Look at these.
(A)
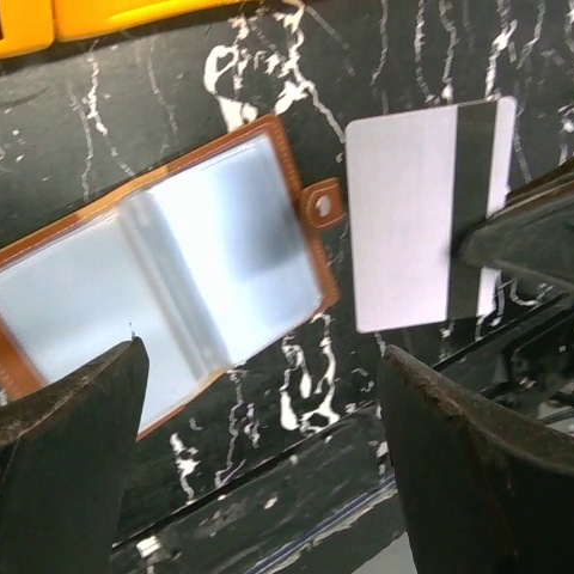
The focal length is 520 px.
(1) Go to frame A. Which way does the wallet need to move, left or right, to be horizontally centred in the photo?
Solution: right
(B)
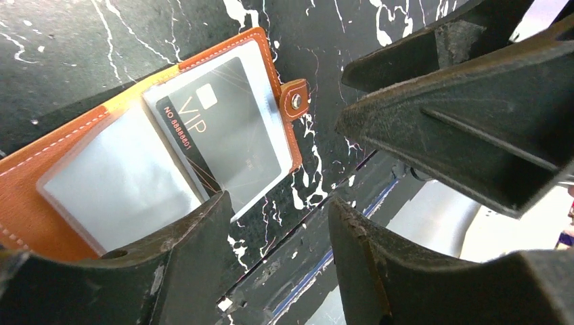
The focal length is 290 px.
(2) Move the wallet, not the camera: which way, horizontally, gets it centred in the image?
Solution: right
